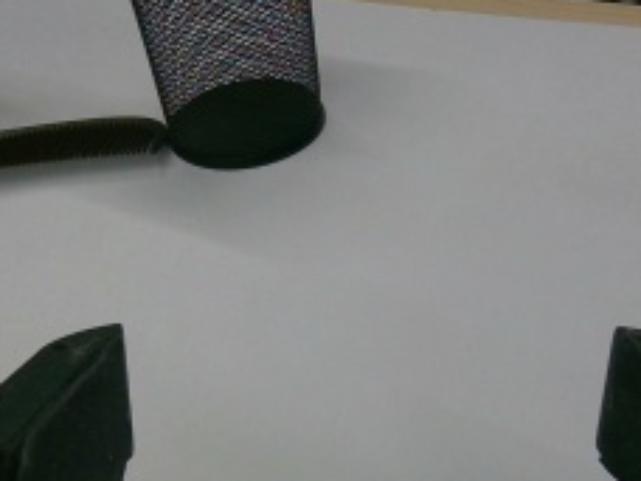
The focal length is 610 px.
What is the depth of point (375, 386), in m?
0.202
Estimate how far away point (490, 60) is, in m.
0.348
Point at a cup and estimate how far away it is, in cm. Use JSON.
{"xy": [229, 60], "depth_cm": 26.1}
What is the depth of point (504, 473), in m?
0.176
